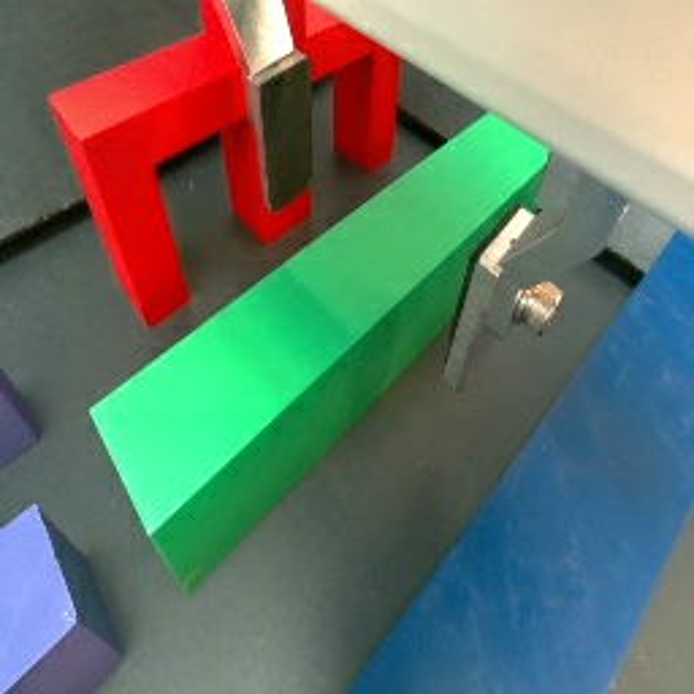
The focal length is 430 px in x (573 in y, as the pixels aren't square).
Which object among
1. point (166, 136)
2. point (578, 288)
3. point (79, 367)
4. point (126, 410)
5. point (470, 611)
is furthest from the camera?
point (578, 288)

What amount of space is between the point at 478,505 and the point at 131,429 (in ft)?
0.372

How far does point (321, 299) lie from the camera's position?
144 millimetres

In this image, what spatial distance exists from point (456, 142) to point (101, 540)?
187mm

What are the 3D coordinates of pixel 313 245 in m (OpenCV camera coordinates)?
(-0.009, -0.029, 0.157)

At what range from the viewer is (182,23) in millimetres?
239

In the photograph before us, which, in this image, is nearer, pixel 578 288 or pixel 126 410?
pixel 126 410

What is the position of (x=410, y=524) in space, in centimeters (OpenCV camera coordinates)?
(2.4, 4.5, 14.4)

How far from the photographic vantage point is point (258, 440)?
12.0 cm

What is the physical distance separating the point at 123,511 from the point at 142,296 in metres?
0.066

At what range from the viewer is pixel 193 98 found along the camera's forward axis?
0.502ft

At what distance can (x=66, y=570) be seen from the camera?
4.32 inches

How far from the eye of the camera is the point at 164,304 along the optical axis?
0.605 feet

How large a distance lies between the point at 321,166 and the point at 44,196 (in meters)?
0.142

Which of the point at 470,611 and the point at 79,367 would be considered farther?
the point at 79,367

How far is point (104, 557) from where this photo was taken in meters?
0.137

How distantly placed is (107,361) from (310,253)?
93 millimetres

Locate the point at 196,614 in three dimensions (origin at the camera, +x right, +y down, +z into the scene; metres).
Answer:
(-0.044, 0.061, 0.129)

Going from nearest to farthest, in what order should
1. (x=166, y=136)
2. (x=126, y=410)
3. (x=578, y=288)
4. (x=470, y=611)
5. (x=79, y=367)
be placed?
(x=470, y=611)
(x=126, y=410)
(x=166, y=136)
(x=79, y=367)
(x=578, y=288)

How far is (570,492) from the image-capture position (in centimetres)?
11.1

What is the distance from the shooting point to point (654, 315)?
0.467 ft

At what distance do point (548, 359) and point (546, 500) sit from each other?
8.3 centimetres

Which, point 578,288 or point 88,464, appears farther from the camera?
point 578,288
